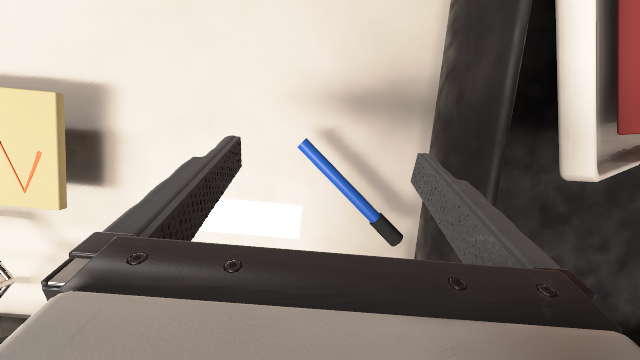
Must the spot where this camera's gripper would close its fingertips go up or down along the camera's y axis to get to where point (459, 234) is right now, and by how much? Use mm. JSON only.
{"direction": "down", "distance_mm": 42}

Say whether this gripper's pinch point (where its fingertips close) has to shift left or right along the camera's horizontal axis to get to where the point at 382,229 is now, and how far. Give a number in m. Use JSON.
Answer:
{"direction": "right", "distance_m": 0.070}

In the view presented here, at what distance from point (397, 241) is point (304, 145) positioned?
16.2cm

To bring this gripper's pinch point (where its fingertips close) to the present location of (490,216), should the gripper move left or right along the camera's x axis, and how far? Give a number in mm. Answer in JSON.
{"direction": "right", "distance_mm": 72}

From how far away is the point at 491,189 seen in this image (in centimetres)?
21.8

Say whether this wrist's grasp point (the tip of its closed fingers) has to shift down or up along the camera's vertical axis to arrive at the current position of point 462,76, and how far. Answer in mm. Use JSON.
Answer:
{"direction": "up", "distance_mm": 86}

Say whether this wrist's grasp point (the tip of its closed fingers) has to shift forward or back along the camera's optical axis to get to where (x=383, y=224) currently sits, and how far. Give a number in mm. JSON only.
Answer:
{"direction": "forward", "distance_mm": 129}

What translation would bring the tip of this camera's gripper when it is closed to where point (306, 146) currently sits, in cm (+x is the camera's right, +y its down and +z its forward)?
(-2.2, -2.4, 11.8)

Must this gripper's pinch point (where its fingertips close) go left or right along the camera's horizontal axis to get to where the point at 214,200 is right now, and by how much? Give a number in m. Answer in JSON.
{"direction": "left", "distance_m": 0.065}

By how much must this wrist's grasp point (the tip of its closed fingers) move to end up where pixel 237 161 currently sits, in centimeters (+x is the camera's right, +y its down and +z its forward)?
(-6.5, 0.2, -1.0)

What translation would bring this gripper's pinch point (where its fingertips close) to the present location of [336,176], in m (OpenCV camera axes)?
(0.013, 0.011, 0.123)

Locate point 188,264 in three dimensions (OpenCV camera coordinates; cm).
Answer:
(-3.3, 2.1, 7.0)

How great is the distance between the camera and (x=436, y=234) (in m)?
0.30

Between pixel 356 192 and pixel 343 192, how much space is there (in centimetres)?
1.6

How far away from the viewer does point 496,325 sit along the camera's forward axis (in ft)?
0.20

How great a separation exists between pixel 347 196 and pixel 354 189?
1.2cm

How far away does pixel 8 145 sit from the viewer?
326mm

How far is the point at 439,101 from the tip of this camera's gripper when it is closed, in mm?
189

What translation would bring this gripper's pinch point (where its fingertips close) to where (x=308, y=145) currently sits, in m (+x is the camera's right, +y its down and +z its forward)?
(-0.020, -0.025, 0.118)

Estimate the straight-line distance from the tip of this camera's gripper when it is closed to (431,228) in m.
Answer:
0.17
